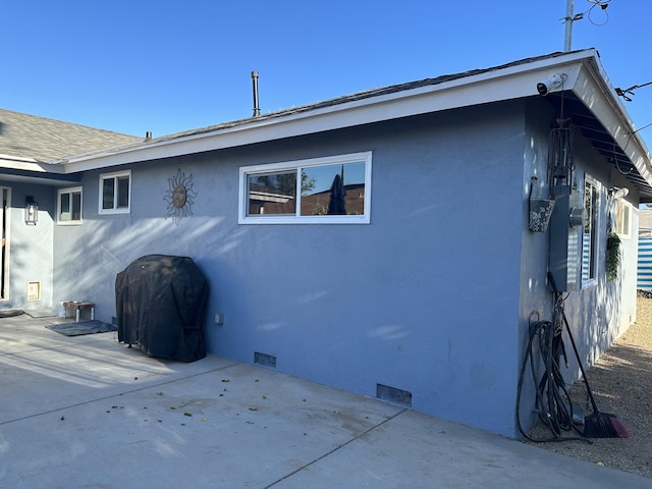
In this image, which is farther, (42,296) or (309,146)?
(42,296)

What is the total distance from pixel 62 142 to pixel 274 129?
7.14 meters

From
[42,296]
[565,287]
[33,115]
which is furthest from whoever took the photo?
[33,115]

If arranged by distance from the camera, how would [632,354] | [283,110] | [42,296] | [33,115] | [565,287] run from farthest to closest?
[33,115] > [42,296] > [632,354] > [283,110] > [565,287]

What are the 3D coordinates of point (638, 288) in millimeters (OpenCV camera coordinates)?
(11574, 1643, 16578)

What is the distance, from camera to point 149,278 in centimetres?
591

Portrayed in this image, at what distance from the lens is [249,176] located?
232 inches

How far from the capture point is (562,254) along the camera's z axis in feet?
14.5

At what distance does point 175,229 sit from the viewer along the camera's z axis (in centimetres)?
681

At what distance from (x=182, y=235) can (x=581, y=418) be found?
5.47 m

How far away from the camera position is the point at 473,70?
14.2 feet

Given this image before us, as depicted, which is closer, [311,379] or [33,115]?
[311,379]

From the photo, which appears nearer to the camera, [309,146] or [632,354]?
[309,146]

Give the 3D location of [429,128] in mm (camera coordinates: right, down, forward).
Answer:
(980, -1096, 4238)

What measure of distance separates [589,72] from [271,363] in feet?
14.5

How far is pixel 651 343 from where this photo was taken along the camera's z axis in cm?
826

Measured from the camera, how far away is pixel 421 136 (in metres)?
4.29

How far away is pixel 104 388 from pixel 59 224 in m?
5.90

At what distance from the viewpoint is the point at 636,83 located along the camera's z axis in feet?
15.3

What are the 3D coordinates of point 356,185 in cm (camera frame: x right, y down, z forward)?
(32, -63, 481)

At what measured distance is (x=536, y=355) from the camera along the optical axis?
13.6ft

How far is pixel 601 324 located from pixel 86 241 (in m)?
9.18

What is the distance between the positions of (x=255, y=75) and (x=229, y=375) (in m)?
8.34
